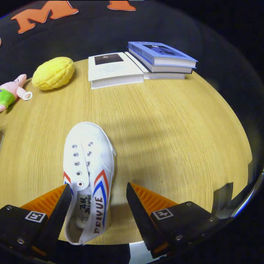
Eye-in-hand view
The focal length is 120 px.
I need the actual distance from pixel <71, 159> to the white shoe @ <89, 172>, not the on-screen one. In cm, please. 3.7 centimetres
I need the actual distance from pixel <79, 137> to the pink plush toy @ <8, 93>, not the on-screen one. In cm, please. 46.4 centimetres
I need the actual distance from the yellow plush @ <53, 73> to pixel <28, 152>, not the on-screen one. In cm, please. 29.5 centimetres
